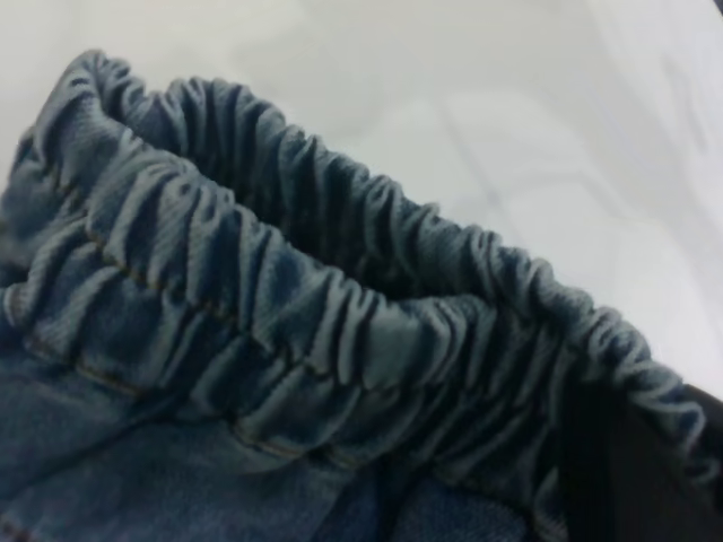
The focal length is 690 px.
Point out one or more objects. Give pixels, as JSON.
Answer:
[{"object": "ruffled waistband", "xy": [282, 305]}]

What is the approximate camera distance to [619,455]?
0.329ft

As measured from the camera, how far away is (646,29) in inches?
14.58

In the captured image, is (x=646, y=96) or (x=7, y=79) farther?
(x=646, y=96)

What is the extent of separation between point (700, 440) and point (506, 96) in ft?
0.766

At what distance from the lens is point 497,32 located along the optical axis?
0.324m

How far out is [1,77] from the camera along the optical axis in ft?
0.743

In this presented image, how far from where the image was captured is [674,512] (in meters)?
0.087

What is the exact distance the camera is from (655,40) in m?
0.371

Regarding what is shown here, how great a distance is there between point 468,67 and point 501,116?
0.027m

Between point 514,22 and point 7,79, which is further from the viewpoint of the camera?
point 514,22

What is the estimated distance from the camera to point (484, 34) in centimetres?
32.0

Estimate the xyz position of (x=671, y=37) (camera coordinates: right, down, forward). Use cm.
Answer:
(16.3, -13.1, 37.7)

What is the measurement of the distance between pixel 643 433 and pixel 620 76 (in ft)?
0.930

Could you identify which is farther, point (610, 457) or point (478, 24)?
point (478, 24)

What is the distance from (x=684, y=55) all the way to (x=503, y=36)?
0.119m

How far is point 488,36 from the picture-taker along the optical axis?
1.052ft

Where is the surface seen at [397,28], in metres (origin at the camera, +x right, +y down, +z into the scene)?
(0.012, -0.108, 0.301)
